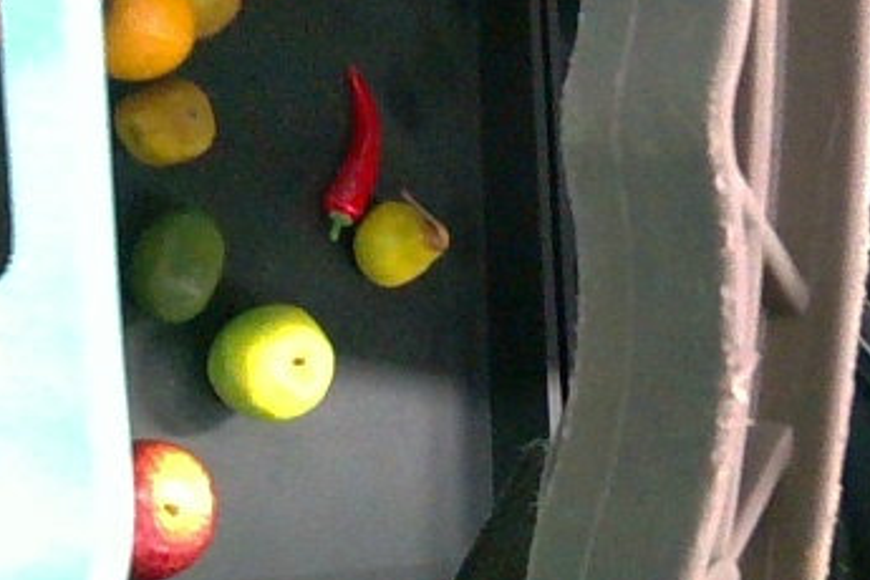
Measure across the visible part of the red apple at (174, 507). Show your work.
Actual size: about 7.4 cm
Edges: (173, 577), (176, 446)
Apparent size = sqrt((176 - 173)^2 + (577 - 446)^2) = 131 px
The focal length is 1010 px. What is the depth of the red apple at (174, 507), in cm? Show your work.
Distance from the camera = focal length * actual size / apparent size = 1010 * 7.4 / 131 = 57.1 cm
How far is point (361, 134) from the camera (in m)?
0.834
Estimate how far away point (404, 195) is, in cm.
83.8
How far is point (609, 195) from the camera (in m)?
0.064
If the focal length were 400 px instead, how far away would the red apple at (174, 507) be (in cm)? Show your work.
Distance from the camera = focal length * actual size / apparent size = 400 * 7.4 / 131 = 22.6 cm
